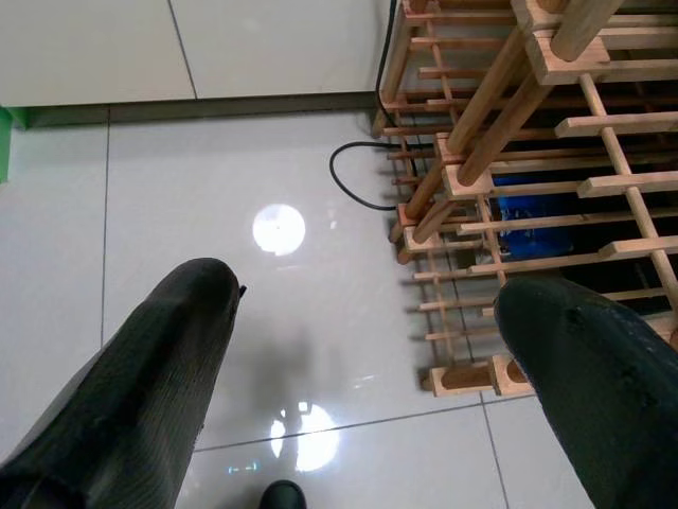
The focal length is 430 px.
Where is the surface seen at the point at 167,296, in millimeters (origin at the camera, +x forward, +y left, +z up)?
(74, 29, -7)

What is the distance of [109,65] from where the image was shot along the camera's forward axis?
643 mm

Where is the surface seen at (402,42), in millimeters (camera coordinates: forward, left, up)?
(621, -93, 306)

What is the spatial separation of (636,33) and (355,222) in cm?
48.8

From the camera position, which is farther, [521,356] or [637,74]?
[637,74]

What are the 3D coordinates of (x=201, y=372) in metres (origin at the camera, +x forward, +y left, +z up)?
(0.081, 0.025, -0.022)

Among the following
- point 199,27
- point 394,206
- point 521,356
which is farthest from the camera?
point 394,206

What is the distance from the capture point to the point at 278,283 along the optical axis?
0.714m

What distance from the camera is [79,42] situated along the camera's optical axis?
0.592 metres

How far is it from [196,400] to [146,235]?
0.704 meters

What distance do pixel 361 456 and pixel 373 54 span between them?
629 millimetres

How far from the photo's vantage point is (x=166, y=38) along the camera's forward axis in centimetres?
60.4

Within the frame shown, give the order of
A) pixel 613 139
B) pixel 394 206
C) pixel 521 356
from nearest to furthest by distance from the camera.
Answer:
pixel 521 356, pixel 613 139, pixel 394 206

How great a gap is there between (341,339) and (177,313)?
2.086 ft

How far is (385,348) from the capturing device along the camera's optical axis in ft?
2.275

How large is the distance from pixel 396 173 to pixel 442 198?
0.640 feet

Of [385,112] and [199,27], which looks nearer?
[199,27]

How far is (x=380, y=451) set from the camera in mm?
646

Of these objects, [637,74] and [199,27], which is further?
[199,27]

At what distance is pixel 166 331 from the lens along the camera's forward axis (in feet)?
0.222

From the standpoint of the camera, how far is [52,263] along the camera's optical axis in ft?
2.280

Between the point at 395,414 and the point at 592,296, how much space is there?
2.083 feet

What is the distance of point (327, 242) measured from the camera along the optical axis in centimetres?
74.1
